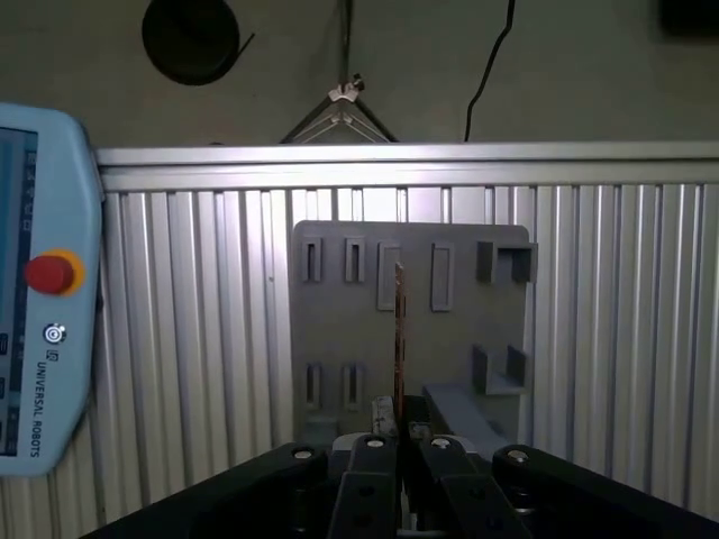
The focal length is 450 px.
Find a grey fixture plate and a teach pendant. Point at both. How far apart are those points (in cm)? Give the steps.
Grey fixture plate: pixel (338, 326), depth ≈ 38.7 cm
Teach pendant: pixel (39, 326), depth ≈ 34.6 cm
Offset across the image ≈ 23.4 cm
Depth offset = 38.7 - 34.6 = 4.1 cm
Straight-line distance = √(offset across the image² + depth offset²) = √(23.4² + 4.1²) = 23.8 cm
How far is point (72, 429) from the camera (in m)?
0.363
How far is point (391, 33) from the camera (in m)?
1.141
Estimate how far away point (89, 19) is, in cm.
110.2
